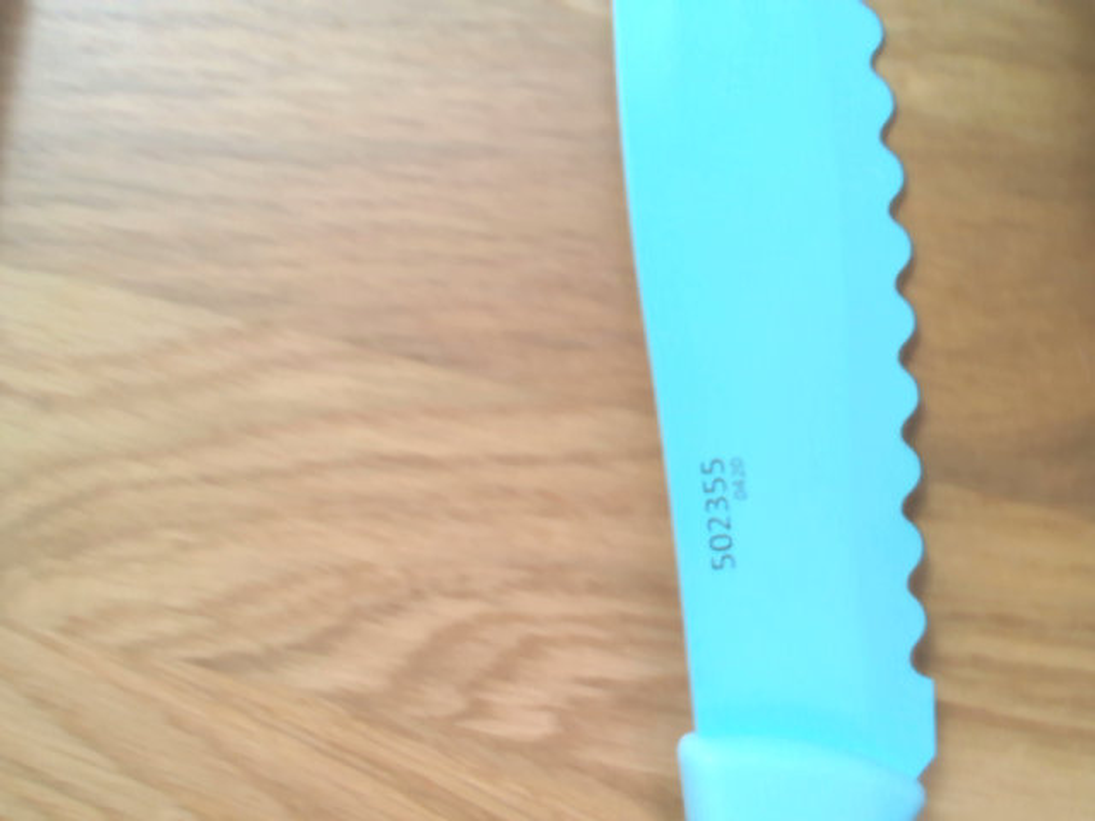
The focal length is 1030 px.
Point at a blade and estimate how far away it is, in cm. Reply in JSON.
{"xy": [770, 428], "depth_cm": 13.3}
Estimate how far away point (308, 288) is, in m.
0.140
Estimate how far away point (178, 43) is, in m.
0.139
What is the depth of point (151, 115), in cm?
13.9
